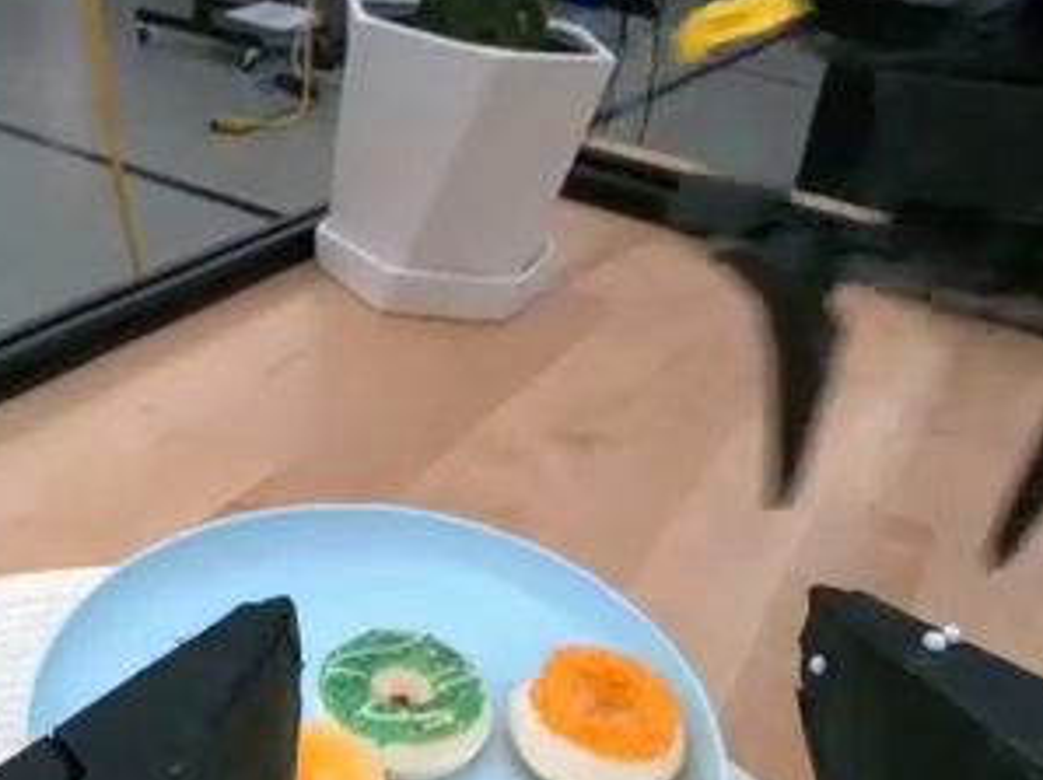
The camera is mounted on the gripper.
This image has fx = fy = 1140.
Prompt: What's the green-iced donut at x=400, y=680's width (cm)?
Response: Close to 4.9 cm.

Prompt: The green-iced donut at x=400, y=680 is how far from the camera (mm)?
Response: 322 mm from the camera.

